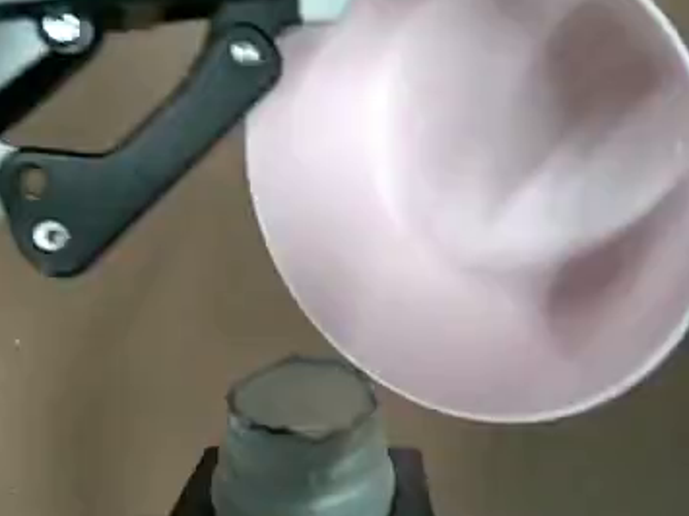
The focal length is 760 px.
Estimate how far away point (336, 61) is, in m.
0.21
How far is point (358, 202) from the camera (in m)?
0.23
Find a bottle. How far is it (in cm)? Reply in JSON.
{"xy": [305, 472], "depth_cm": 12.2}
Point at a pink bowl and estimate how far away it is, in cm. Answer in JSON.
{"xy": [488, 167], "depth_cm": 22.2}
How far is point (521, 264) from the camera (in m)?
0.22
